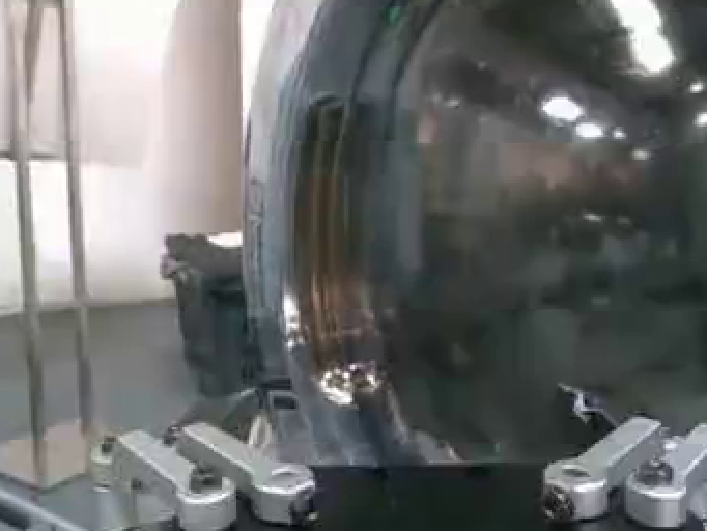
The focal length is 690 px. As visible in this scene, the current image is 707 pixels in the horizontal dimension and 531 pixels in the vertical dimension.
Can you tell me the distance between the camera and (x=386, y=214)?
0.46m

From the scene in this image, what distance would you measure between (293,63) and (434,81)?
3.52 inches

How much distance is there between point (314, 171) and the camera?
42.5cm

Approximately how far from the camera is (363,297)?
0.46 metres

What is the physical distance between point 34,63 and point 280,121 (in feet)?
4.00

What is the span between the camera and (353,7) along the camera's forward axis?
0.38 m

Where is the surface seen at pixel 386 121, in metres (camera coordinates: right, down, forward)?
(0.021, -0.092, 0.434)

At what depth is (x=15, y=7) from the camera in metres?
1.35

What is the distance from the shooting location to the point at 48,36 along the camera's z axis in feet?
4.65

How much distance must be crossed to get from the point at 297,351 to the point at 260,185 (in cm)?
10.7

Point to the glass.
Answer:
(641, 158)

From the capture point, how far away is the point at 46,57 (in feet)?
4.68

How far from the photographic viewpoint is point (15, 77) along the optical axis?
1390mm

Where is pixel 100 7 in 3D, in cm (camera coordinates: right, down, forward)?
(-54.4, -55.5, 147.4)
